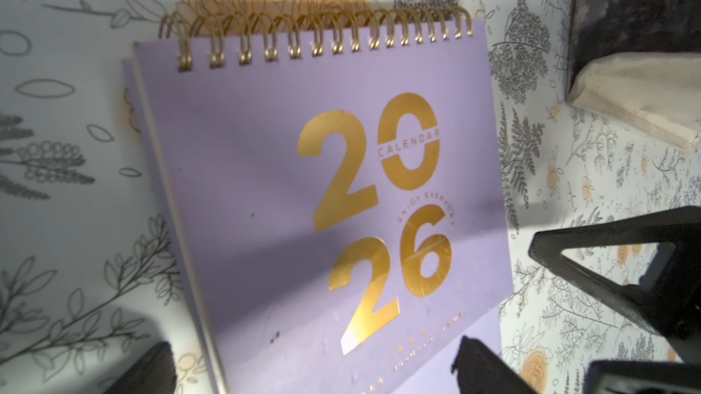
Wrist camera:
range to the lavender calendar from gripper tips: 5.6 cm.
